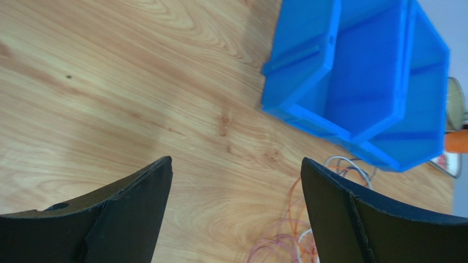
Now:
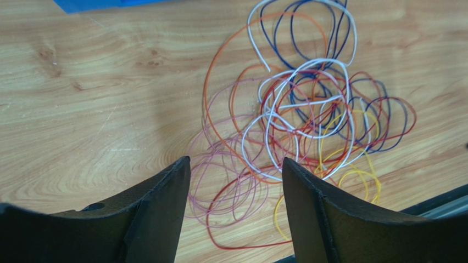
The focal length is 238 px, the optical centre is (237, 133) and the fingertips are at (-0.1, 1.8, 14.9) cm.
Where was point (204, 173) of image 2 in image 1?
[267, 257]
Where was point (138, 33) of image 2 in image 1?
[274, 137]
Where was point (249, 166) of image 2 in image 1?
out of view
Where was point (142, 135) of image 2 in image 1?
[244, 203]
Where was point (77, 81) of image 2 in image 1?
[230, 145]
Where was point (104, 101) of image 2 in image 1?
[237, 166]
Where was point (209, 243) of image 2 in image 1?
out of view
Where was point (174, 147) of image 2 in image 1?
[257, 223]
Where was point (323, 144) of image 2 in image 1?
out of view
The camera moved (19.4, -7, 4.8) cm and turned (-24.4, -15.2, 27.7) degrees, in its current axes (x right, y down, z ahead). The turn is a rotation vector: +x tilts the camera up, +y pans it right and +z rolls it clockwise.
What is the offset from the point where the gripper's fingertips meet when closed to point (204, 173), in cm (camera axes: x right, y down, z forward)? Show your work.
Match in image 1: (267, 257)
Lens distortion: small
Without the rotation = (267, 257) rotated by (24.4, 15.2, -27.7) degrees = (358, 113)
Parallax in x = 358 - 204 = 154 px
Pixels from centre = 358 - 237 = 121 px
Depth = (focal length · move right - pixels from centre · move ahead) / parallax = (238 · 19.4 - 121 · 4.8) / 154 = (4617.2 - 580.8) / 154 = 4036.4 / 154 = 26.2 cm
Right of the camera = (x - centre x) · depth / focal length = (204 - 237) · 26.2 / 238 = -3.6 cm
Down from the camera = (y - centre y) · depth / focal length = (173 - 133) · 26.2 / 238 = 4.4 cm
From the fingertips = (right, down, depth) - fingertips = (-3.6, 4.4, 26.2) - (-0.1, 1.8, 14.9) = (-3.5, 2.6, 11.3) cm
Between the fingers? no
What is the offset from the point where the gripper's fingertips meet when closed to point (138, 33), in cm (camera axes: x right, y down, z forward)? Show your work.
Match in image 1: (274, 137)
Lens distortion: small
Without the rotation = (274, 137) rotated by (24.4, 15.2, -27.7) degrees = (319, -10)
Parallax in x = 319 - 138 = 181 px
Pixels from centre = 319 - 237 = 82 px
Depth = (focal length · move right - pixels from centre · move ahead) / parallax = (238 · 19.4 - 82 · 4.8) / 181 = (4617.2 - 393.6) / 181 = 4223.6 / 181 = 23.3 cm
Right of the camera ≈ -9.9 cm
Down from the camera ≈ -10.0 cm
From the fingertips = (right, down, depth) - fingertips = (-9.9, -10.0, 23.3) - (-0.1, 1.8, 14.9) = (-9.8, -11.8, 8.4) cm
Between the fingers? no
